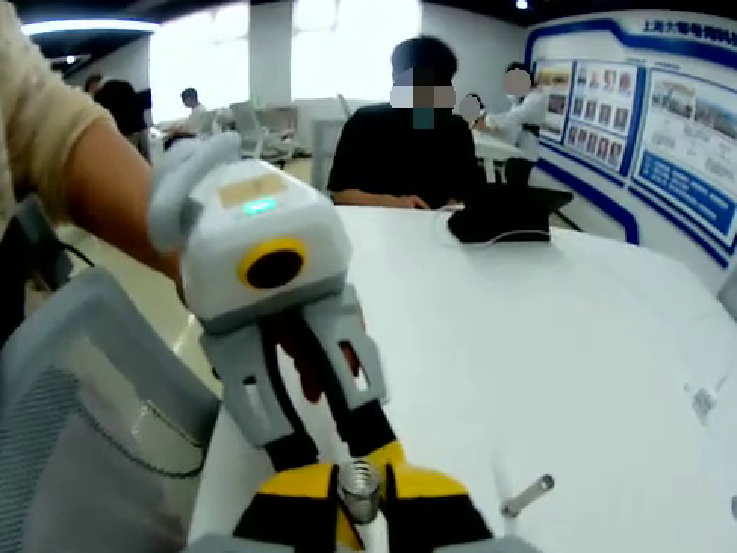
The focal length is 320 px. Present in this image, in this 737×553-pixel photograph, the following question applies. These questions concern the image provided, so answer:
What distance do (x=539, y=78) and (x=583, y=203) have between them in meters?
1.943

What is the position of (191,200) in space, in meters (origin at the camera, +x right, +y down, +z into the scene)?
(-0.069, -0.032, 0.110)

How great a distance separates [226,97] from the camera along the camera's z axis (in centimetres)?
375.8

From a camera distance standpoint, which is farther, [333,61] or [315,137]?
[333,61]

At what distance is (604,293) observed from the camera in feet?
1.457

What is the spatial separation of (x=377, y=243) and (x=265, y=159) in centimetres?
221.9

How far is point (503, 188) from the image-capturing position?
1.531 feet

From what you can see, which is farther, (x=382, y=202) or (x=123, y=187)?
(x=382, y=202)

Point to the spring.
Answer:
(356, 493)

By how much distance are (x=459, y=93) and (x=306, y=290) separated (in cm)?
464.6

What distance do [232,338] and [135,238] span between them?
0.142 meters

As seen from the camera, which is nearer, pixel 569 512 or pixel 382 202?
pixel 569 512

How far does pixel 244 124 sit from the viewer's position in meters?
2.271

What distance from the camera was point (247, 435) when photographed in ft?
0.411

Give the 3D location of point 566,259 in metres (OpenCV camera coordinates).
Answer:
(0.380, -0.042, 0.528)

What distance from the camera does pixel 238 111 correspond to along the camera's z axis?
86.78 inches

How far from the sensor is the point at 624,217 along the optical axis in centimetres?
208.0

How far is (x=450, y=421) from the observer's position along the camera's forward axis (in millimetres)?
247
